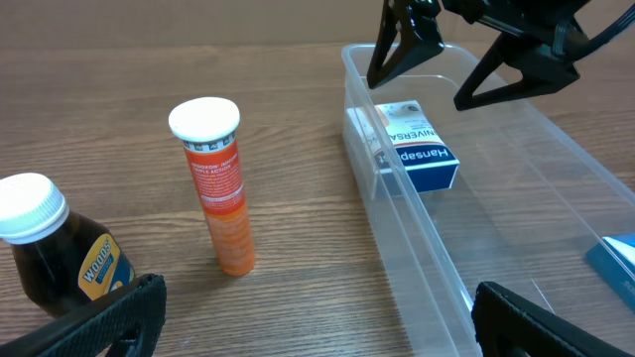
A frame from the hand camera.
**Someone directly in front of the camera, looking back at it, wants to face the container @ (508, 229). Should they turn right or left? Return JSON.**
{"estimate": "left"}

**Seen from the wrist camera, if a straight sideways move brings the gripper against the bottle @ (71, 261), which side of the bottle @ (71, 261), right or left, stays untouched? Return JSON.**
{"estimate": "left"}

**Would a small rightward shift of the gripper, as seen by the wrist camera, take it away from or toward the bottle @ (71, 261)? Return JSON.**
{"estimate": "away from"}

